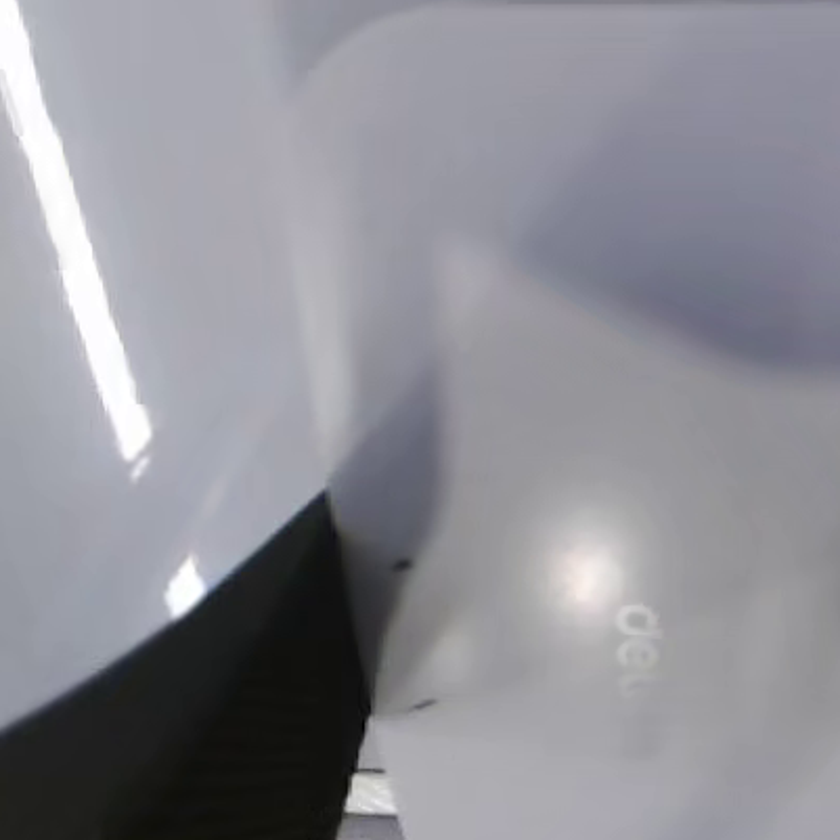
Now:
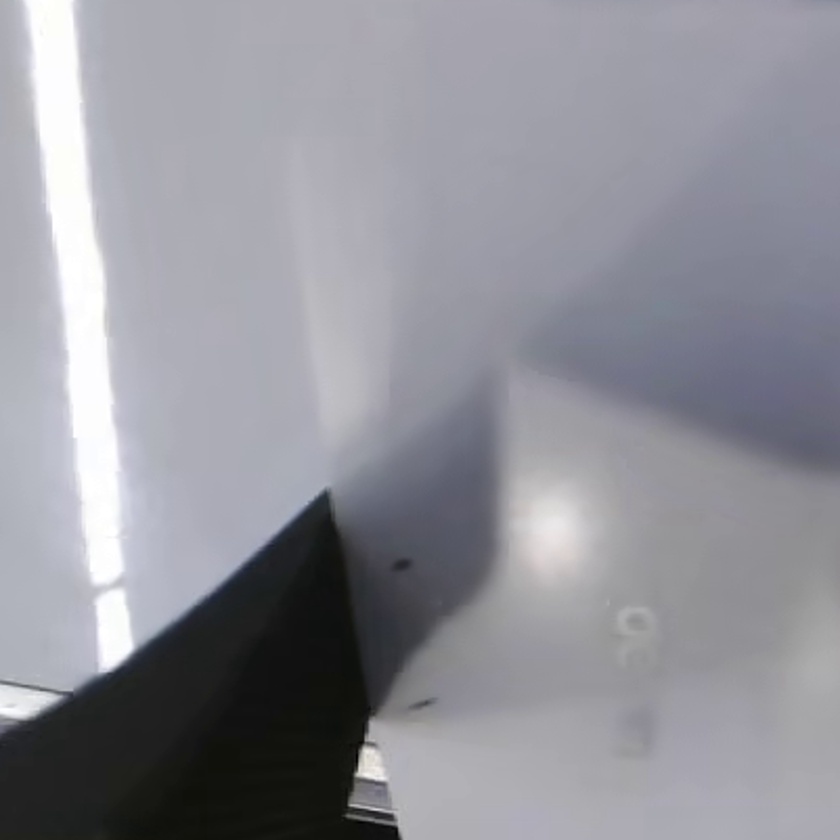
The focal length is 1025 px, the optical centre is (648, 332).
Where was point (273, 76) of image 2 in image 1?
out of view
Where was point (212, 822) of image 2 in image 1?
on the gripper
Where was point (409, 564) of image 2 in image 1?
moved
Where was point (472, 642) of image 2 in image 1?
moved
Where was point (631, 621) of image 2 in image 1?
moved
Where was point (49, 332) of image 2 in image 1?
out of view
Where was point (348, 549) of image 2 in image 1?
on the gripper
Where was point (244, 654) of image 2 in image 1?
on the gripper
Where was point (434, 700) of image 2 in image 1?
moved
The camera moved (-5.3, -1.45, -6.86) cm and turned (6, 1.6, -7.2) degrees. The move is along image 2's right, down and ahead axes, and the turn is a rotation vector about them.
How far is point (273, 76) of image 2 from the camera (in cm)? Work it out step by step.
Match in image 1: out of view, so can't triangulate
Depth: about 17.6 cm
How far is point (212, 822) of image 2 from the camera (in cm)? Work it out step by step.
Match in image 1: it moves with the camera, so can't triangulate
Depth: about 7.1 cm
